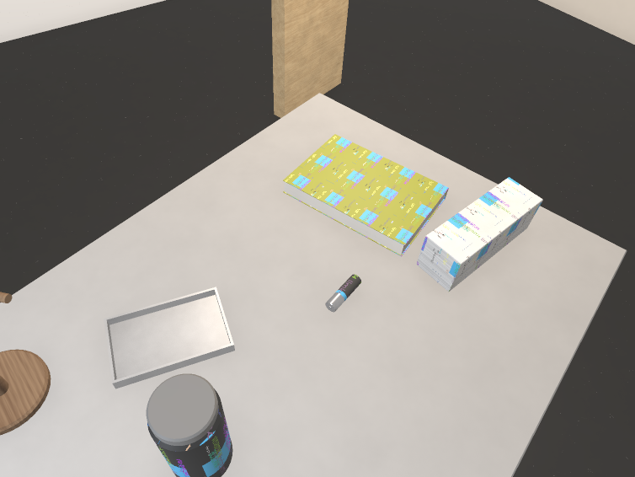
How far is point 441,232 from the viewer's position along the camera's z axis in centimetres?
71.9

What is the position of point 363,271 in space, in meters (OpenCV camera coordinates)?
(0.071, 0.051, 0.754)

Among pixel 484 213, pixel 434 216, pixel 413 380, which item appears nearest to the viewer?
pixel 413 380

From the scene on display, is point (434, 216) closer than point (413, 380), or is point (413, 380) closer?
point (413, 380)

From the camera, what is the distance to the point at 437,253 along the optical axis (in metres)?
0.71

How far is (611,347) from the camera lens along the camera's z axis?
4.598ft

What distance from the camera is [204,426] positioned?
1.464 ft

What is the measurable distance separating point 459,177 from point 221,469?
0.63 meters

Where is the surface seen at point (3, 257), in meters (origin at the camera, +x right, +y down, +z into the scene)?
(-0.955, 0.057, 1.502)

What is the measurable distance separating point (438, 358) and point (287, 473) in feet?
0.81

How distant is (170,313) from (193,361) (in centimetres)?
8.5

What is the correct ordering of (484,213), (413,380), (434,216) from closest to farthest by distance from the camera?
(413,380) → (484,213) → (434,216)

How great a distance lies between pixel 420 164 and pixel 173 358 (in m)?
0.56

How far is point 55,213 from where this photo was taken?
64.00 inches

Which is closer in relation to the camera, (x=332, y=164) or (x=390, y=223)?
(x=390, y=223)

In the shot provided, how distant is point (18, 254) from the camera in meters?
1.51

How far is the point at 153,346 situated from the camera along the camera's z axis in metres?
0.65

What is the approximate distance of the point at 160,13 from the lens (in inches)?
100.16

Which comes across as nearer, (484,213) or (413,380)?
(413,380)

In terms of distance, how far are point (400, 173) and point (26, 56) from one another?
211.9cm

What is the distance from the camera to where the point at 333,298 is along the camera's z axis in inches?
27.48

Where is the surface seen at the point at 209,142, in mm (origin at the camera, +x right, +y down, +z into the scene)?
(-418, -370, 1896)

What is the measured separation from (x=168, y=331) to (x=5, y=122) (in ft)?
5.59
